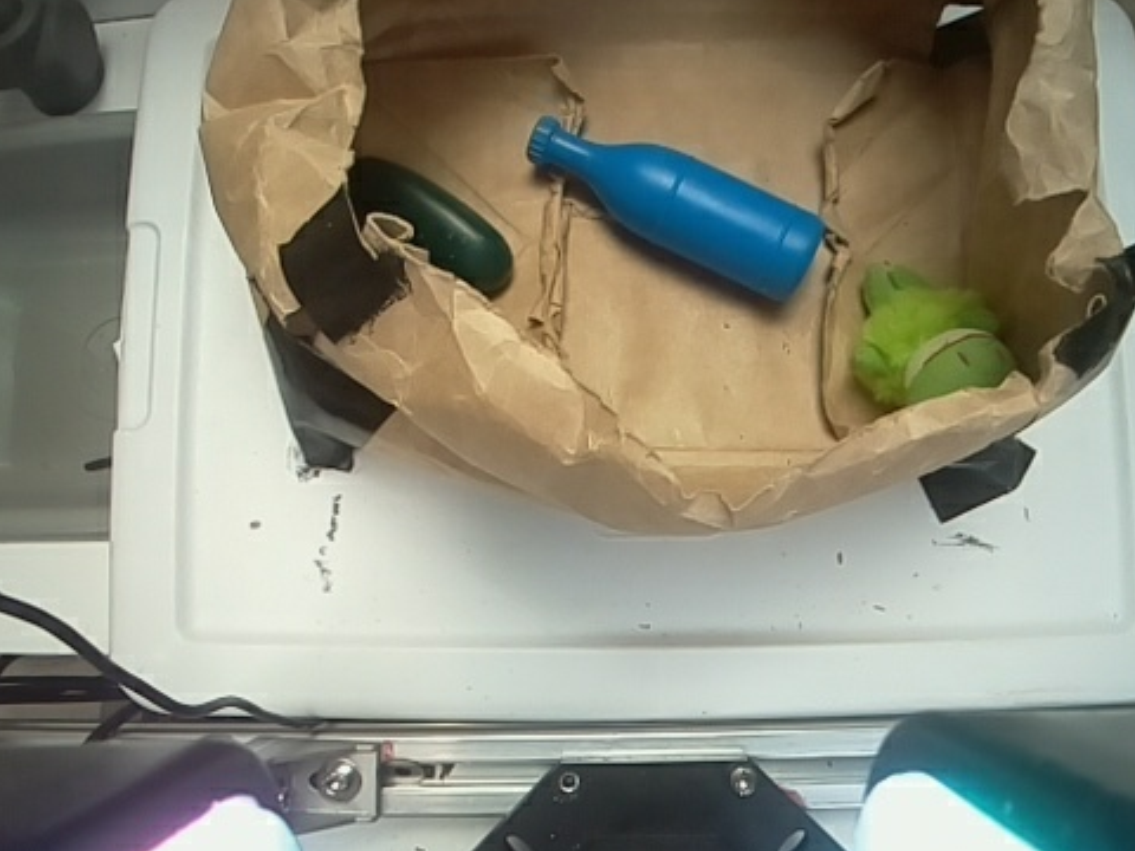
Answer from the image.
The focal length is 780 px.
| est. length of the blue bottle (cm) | 11.1 |
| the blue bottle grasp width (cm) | 3.1 |
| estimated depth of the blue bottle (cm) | 27.6 |
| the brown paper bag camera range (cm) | 29.7 |
